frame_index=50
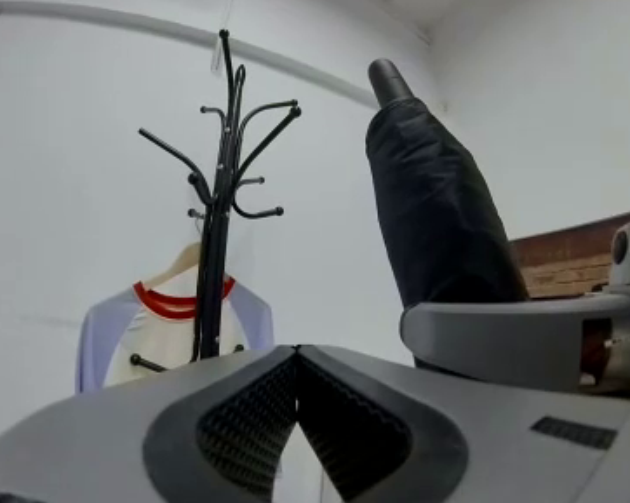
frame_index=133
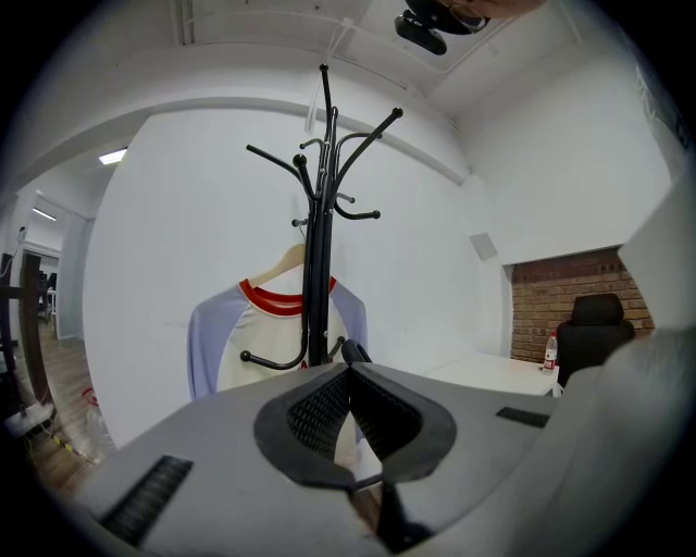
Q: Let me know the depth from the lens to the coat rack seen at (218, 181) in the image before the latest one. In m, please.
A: Approx. 0.514 m
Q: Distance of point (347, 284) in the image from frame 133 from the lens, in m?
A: Approx. 0.681 m
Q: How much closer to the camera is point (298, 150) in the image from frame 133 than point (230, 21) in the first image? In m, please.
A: 0.208 m
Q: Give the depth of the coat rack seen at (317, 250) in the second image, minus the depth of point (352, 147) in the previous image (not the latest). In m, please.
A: -0.858 m
